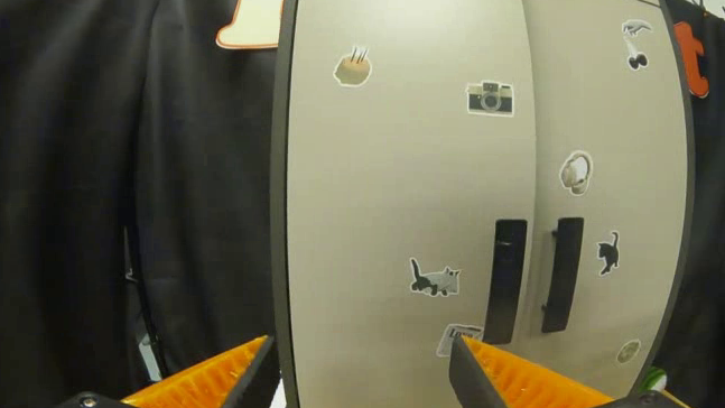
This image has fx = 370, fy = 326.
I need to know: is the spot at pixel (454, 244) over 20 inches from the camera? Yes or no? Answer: No
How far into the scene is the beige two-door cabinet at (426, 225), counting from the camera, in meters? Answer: 0.334 meters
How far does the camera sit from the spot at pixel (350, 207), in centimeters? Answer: 33.6 centimeters
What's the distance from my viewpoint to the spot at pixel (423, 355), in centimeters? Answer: 35.1 centimeters
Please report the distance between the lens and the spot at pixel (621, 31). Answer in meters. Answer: 0.316 meters
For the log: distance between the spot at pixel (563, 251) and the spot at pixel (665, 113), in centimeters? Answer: 25.9 centimeters
